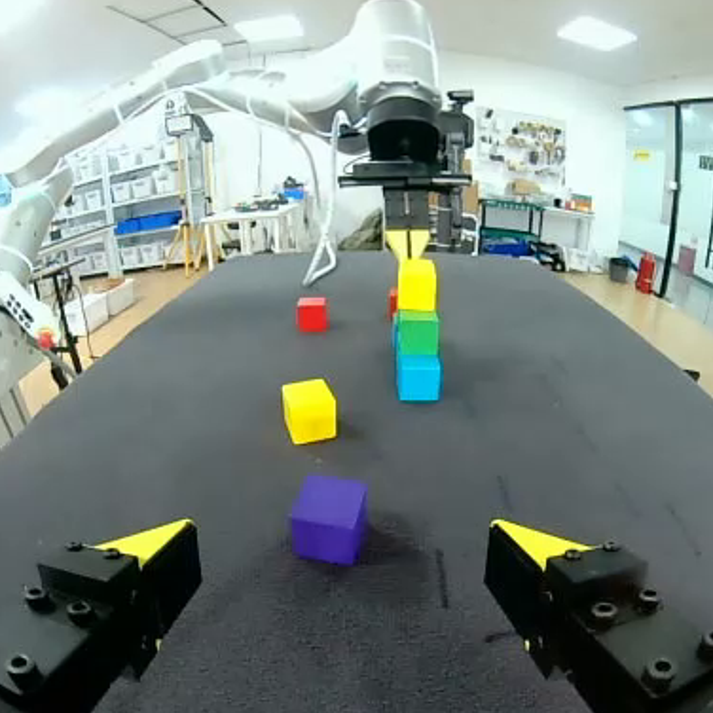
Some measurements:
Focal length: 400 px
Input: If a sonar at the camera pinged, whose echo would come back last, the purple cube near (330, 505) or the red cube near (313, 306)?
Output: The red cube.
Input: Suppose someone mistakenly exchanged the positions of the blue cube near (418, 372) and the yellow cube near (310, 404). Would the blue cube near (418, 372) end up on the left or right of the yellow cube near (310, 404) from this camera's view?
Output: Left.
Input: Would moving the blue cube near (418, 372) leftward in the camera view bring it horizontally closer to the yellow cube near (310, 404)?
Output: Yes.
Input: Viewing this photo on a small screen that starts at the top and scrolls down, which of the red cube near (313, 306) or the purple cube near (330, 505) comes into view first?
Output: The red cube.
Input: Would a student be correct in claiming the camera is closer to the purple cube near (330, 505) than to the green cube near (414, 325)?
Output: Yes.
